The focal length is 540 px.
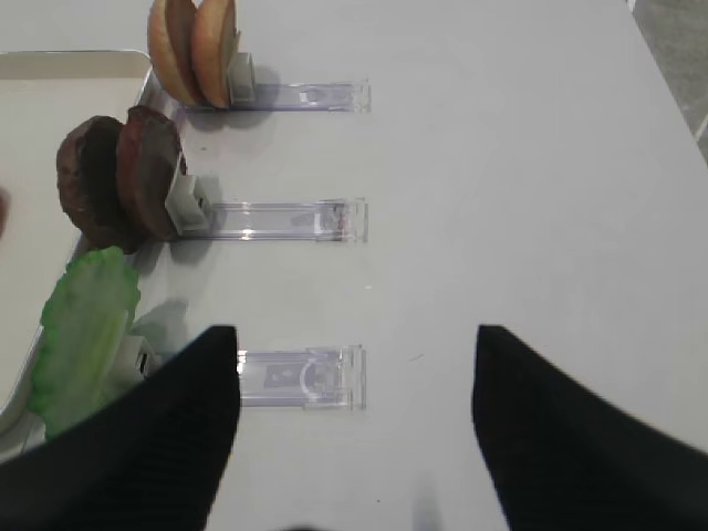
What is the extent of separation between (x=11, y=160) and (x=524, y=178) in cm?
42.6

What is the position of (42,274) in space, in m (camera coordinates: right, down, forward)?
(-0.224, 0.019, 0.388)

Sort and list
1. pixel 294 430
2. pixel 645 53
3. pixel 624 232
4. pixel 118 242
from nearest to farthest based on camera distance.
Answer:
pixel 294 430
pixel 118 242
pixel 624 232
pixel 645 53

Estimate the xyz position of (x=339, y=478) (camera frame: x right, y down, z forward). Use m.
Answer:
(-0.010, 0.128, 0.302)

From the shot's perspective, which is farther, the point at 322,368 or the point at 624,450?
the point at 322,368

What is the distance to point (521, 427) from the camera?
0.308ft

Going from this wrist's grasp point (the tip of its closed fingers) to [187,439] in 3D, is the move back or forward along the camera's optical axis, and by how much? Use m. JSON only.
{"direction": "back", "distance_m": 0.034}

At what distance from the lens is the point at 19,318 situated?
14.44 inches

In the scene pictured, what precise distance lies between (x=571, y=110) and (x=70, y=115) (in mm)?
448

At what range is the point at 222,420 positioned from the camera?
10.8 cm

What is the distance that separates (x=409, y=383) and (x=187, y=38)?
315 millimetres

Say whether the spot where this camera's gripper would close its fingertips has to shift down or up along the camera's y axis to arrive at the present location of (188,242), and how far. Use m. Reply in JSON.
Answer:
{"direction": "up", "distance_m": 0.030}

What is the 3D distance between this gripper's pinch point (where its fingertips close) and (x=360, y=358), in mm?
226

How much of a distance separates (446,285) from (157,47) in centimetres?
28.3

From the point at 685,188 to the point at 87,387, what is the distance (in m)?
0.434

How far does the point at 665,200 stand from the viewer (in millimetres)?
415

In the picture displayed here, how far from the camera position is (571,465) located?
0.244 feet

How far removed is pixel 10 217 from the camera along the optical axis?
16.57 inches

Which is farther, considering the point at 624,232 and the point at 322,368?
the point at 624,232

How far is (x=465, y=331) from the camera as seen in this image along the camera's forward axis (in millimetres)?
355

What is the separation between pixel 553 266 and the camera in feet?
1.258

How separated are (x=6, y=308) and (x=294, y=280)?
197mm

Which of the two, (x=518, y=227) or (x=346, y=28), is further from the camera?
(x=346, y=28)

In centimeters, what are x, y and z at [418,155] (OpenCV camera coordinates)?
(5.2, -7.8, 45.3)

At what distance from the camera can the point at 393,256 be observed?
1.287 feet

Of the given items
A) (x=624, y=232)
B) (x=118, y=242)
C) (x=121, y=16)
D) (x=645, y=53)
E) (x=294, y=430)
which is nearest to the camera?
(x=294, y=430)

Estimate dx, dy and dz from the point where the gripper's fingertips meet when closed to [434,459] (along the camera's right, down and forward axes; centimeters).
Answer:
(4.4, 9.4, 18.5)
